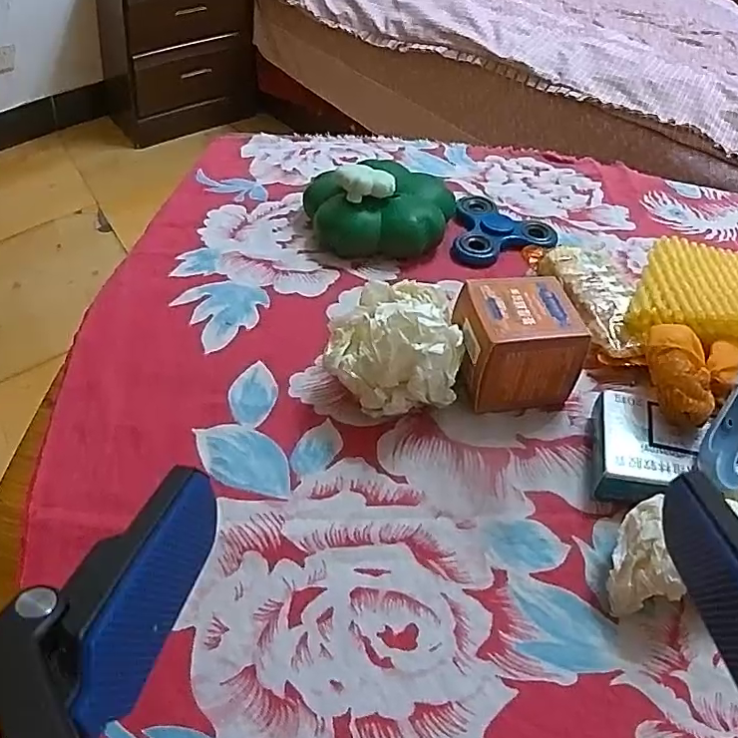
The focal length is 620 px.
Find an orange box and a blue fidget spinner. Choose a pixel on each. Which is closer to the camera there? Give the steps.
Orange box: at (522, 343), depth ≈ 25.6 cm
Blue fidget spinner: at (500, 238), depth ≈ 38.6 cm
Compare the depths: 25.6 < 38.6
Closer: orange box
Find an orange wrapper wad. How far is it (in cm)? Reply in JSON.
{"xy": [689, 373], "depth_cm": 25.1}
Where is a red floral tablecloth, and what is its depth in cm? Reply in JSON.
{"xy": [409, 635], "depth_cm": 19.7}
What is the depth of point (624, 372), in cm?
31.2
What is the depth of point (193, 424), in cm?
25.6
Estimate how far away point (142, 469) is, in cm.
23.3
